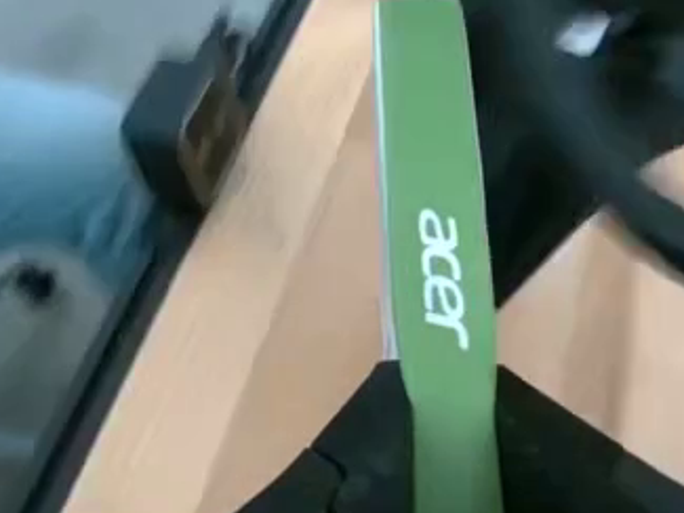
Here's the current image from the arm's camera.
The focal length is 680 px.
Prompt: Is point 49,51 further back in the scene than point 224,146?
Response: Yes

Prompt: Please compare point 179,453 and point 363,415 and say which is nearer to the camera.
Response: Point 363,415

Prompt: Check the photo: how much farther is point 636,93 than point 518,408, in metres?
Response: About 0.074 m

Prompt: What's the distance to point 22,91 from the camera position, in metres?
Response: About 0.587 m

